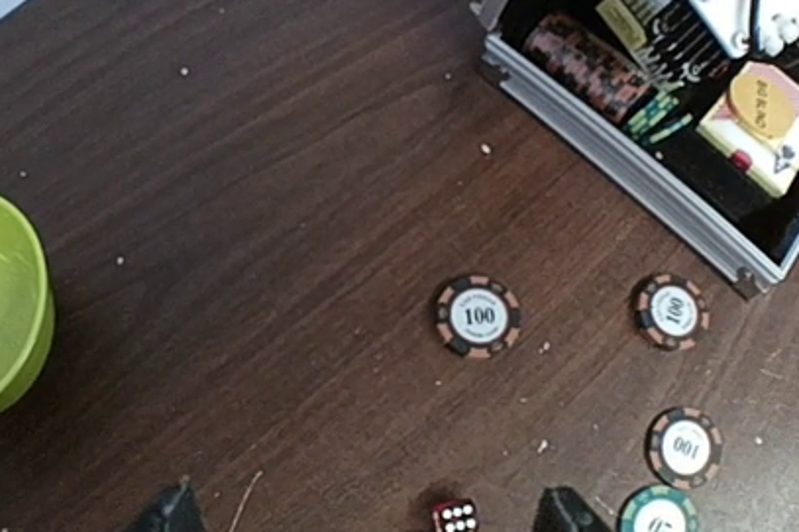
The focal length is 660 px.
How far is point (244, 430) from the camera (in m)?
0.274
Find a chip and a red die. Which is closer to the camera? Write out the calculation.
Chip: at (476, 309), depth ≈ 30.1 cm
Red die: at (454, 519), depth ≈ 24.4 cm
Compare the depths: 24.4 < 30.1
Closer: red die
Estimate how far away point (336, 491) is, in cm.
26.2
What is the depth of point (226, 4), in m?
0.408
